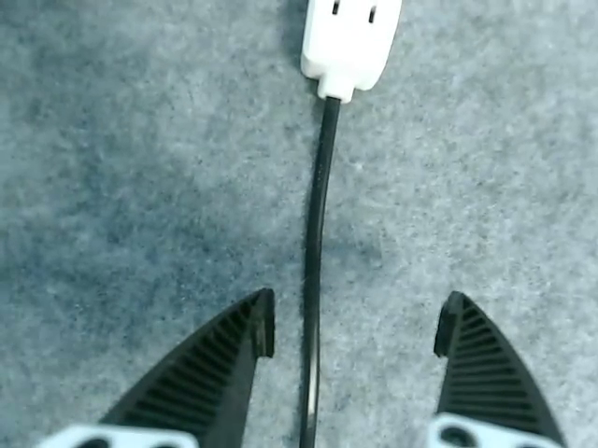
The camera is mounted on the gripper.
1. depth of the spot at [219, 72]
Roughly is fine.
6 inches
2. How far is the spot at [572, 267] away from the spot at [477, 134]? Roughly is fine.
2 inches
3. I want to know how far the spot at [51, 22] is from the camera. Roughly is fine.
6 inches
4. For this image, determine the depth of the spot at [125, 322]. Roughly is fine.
6 inches
